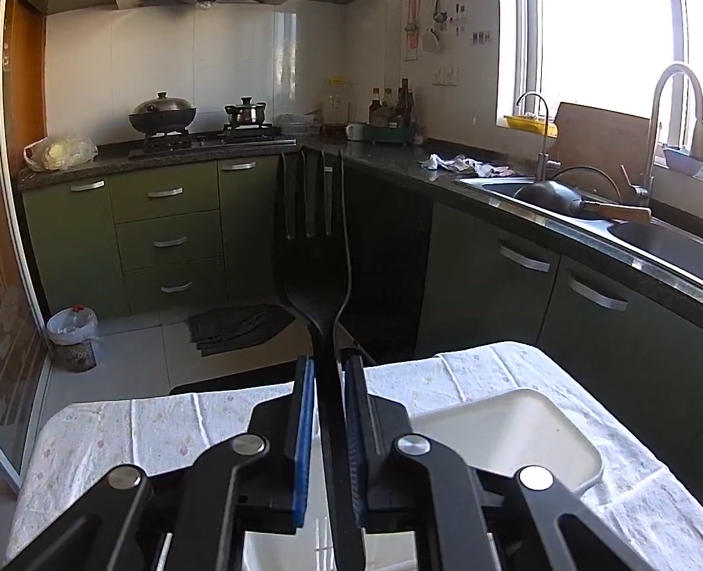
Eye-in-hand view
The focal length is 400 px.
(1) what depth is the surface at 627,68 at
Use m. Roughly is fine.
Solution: 0.92 m.
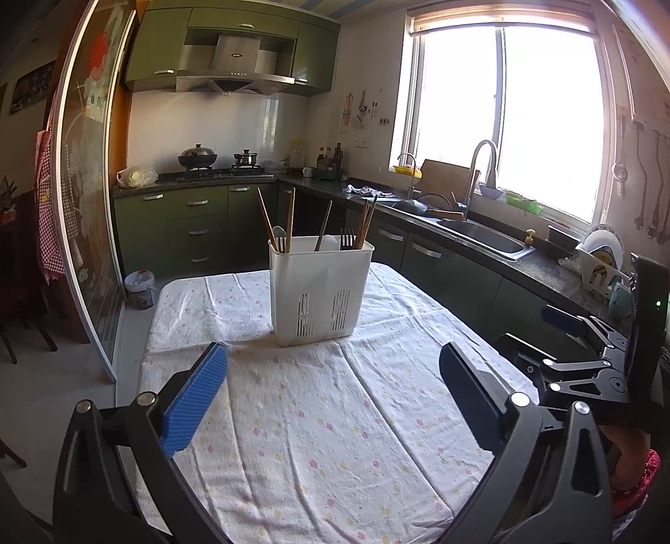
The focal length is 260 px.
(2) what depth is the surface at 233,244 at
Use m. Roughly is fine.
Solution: 1.91 m.
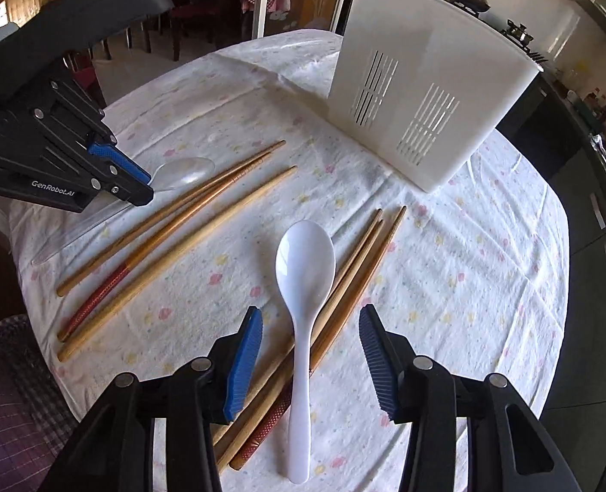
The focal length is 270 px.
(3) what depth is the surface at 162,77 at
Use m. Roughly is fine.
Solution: 0.26 m.
